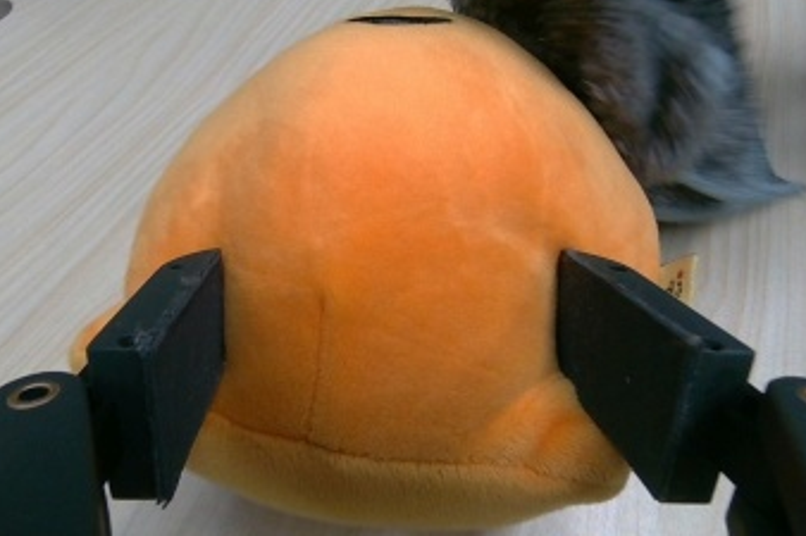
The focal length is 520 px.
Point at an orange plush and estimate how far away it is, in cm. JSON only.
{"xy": [394, 177], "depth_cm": 8.6}
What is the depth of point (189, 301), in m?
0.076
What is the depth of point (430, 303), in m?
0.086
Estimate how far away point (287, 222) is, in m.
0.088
